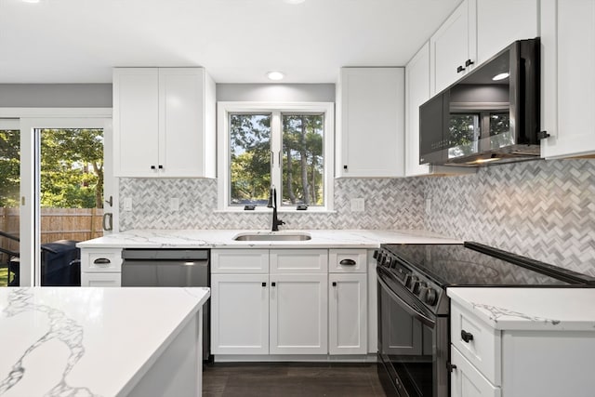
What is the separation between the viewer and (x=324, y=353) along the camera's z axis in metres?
2.40

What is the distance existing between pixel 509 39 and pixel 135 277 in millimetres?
2557

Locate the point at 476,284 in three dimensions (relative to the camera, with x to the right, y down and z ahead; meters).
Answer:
(0.70, 0.34, 1.30)

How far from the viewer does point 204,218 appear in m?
3.08

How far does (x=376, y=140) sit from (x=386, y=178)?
19.2 inches

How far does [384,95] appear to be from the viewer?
270cm

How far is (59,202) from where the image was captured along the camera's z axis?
10.4 ft

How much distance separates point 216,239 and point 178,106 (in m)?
1.13

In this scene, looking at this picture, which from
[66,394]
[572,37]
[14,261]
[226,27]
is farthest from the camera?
[14,261]

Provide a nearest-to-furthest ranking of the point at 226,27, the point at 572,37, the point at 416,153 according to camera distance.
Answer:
the point at 572,37 < the point at 226,27 < the point at 416,153

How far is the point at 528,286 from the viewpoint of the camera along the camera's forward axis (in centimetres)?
127

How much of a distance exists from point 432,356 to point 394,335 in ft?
1.82

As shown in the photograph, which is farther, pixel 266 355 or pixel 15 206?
pixel 15 206

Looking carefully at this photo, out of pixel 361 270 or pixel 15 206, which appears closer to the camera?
pixel 361 270

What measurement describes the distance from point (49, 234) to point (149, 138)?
1503 millimetres

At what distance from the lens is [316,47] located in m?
2.37

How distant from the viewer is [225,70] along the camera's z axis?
108 inches

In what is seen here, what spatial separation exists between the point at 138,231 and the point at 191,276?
99cm

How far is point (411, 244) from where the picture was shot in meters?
2.20

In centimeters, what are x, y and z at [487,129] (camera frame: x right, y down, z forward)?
(81, -29, 141)

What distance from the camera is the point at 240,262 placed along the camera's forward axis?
2383mm

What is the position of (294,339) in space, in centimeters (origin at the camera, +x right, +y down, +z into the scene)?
(-2, 102, 239)

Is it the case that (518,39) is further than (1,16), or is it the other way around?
(1,16)
